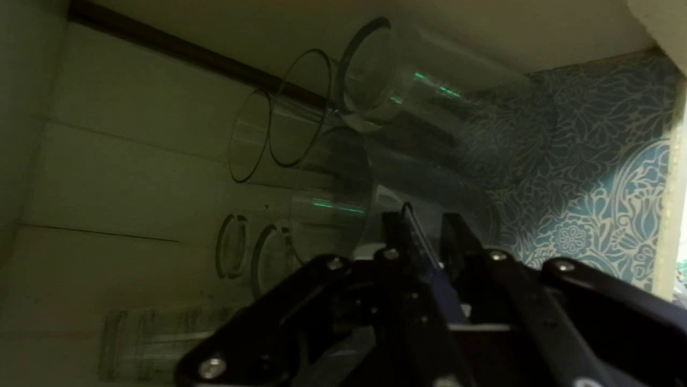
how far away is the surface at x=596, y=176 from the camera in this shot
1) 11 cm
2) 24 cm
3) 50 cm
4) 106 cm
2
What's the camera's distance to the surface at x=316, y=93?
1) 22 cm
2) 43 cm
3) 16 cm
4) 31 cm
4
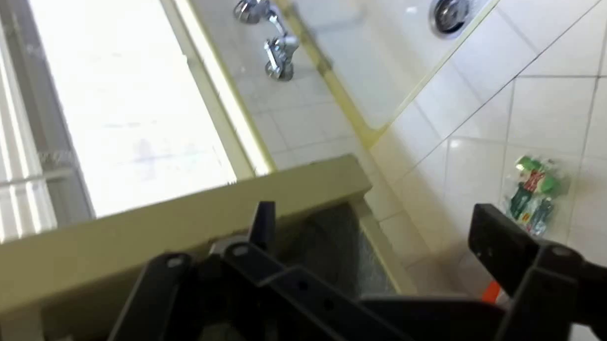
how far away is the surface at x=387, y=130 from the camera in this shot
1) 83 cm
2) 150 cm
1
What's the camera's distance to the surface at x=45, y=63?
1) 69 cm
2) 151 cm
1
